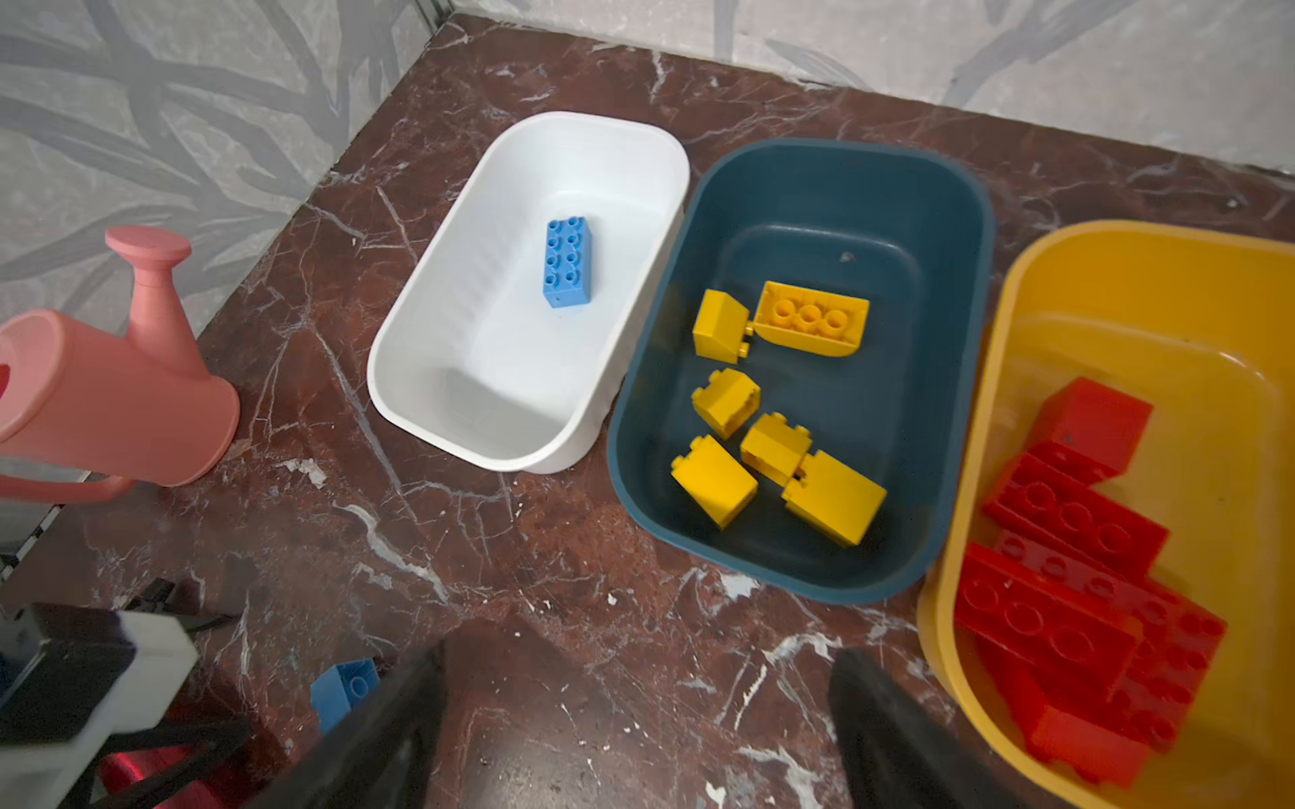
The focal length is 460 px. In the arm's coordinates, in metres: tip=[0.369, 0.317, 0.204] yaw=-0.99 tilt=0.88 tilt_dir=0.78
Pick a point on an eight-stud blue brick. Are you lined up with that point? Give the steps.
Eight-stud blue brick: pixel (568, 267)
Going straight down, the gripper lands at: (703, 628)
Offset right in the image ~ -0.084 m
Offset up in the image ~ 0.235 m
Image right, in the arm's axes = (cos(yaw), sin(yaw)) = (cos(-0.99), sin(-0.99)) = (0.549, -0.836)
Image up, in the arm's axes = (-sin(yaw), cos(yaw)) = (0.836, 0.549)
Move = offset right * image right + offset up * image up = -0.084 * (0.549, -0.836) + 0.235 * (0.836, 0.549) = (0.150, 0.199) m
Goal = tip + move = (0.369, 0.317) + (0.150, 0.199) = (0.519, 0.516) m
Length of the move = sqrt(0.150**2 + 0.199**2) = 0.249 m
Lined up (within 0.02 m)? 0.249 >= 0.02, so no
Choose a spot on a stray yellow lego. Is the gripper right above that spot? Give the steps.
Stray yellow lego: pixel (708, 473)
Going straight down, the gripper lands at: (703, 628)
Offset right in the image ~ 0.011 m
Offset up in the image ~ 0.077 m
Image right, in the arm's axes = (cos(yaw), sin(yaw)) = (cos(-0.99), sin(-0.99)) = (0.549, -0.836)
Image up, in the arm's axes = (-sin(yaw), cos(yaw)) = (0.836, 0.549)
Move = offset right * image right + offset up * image up = 0.011 * (0.549, -0.836) + 0.077 * (0.836, 0.549) = (0.070, 0.033) m
Goal = tip + move = (0.369, 0.317) + (0.070, 0.033) = (0.439, 0.350) m
Length of the move = sqrt(0.070**2 + 0.033**2) = 0.077 m
Lined up (within 0.02 m)? 0.077 >= 0.02, so no
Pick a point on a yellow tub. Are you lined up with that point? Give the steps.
Yellow tub: pixel (1157, 310)
Going straight down, the gripper lands at: (703, 628)
Offset right in the image ~ 0.257 m
Offset up in the image ~ 0.149 m
Image right, in the arm's axes = (cos(yaw), sin(yaw)) = (cos(-0.99), sin(-0.99)) = (0.549, -0.836)
Image up, in the arm's axes = (-sin(yaw), cos(yaw)) = (0.836, 0.549)
Move = offset right * image right + offset up * image up = 0.257 * (0.549, -0.836) + 0.149 * (0.836, 0.549) = (0.266, -0.133) m
Goal = tip + move = (0.369, 0.317) + (0.266, -0.133) = (0.635, 0.184) m
Length of the move = sqrt(0.266**2 + (-0.133)**2) = 0.297 m
Lined up (within 0.02 m)? 0.297 >= 0.02, so no
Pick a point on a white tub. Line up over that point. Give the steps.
White tub: pixel (496, 375)
Going straight down, the gripper lands at: (703, 628)
Offset right in the image ~ -0.147 m
Offset up in the image ~ 0.168 m
Image right, in the arm's axes = (cos(yaw), sin(yaw)) = (cos(-0.99), sin(-0.99)) = (0.549, -0.836)
Image up, in the arm's axes = (-sin(yaw), cos(yaw)) = (0.836, 0.549)
Move = offset right * image right + offset up * image up = -0.147 * (0.549, -0.836) + 0.168 * (0.836, 0.549) = (0.060, 0.215) m
Goal = tip + move = (0.369, 0.317) + (0.060, 0.215) = (0.429, 0.532) m
Length of the move = sqrt(0.060**2 + 0.215**2) = 0.223 m
Lined up to begin with (within 0.02 m)? 0.223 >= 0.02, so no
